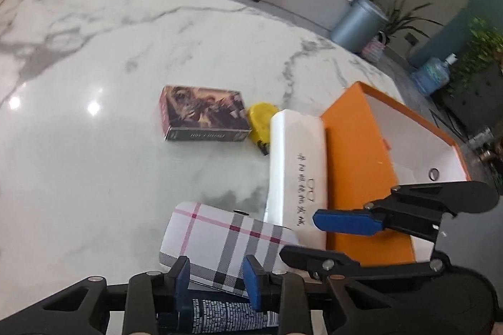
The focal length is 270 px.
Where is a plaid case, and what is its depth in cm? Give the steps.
Position in the image: (229, 242)
Edges: (165, 230), (284, 269)
Size in the image = √((284 − 165)² + (269 − 230)²) = 125 px
Physical size ≈ 9.8 cm
Depth = focal length × physical size / size in the image = 270 × 9.8 / 125 = 21.2 cm
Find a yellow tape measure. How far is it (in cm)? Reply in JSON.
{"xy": [261, 121], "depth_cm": 28.7}
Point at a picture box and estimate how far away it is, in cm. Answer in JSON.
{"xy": [205, 113], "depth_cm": 25.9}
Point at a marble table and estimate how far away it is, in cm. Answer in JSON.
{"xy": [75, 138], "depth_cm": 22.7}
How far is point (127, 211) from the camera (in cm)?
22.2
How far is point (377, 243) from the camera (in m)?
0.20
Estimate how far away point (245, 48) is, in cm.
36.9
